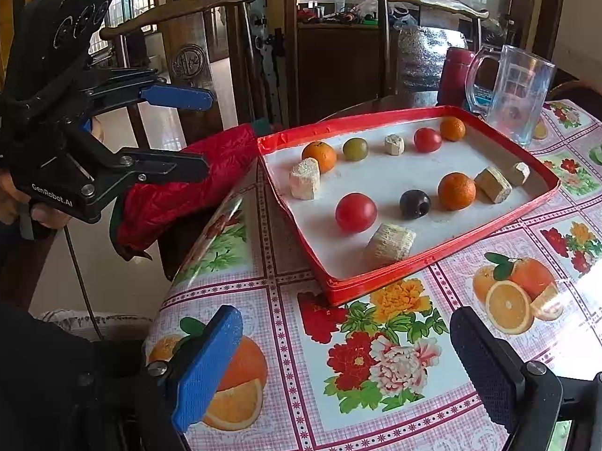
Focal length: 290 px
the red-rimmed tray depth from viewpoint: 24 cm
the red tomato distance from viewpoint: 22 cm
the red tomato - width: 3 cm
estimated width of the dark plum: 3 cm
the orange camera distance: 24 cm
